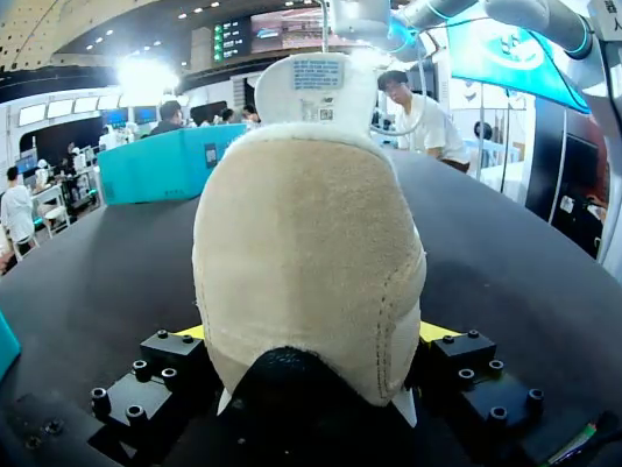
**Question:** How far away does the spot at pixel x=263, y=75 sit from the point where this was shot?
A: 12.7 cm B: 24.7 cm
**Answer:** A

**Question:** Checking: how far is the spot at pixel x=453, y=91 from my camera right now?
A: 177.2 cm B: 353.6 cm
**Answer:** B

**Question:** Which one is deeper in the image, the spot at pixel x=185, y=90 or the spot at pixel x=451, y=355?
A: the spot at pixel x=451, y=355 B: the spot at pixel x=185, y=90
**Answer:** B

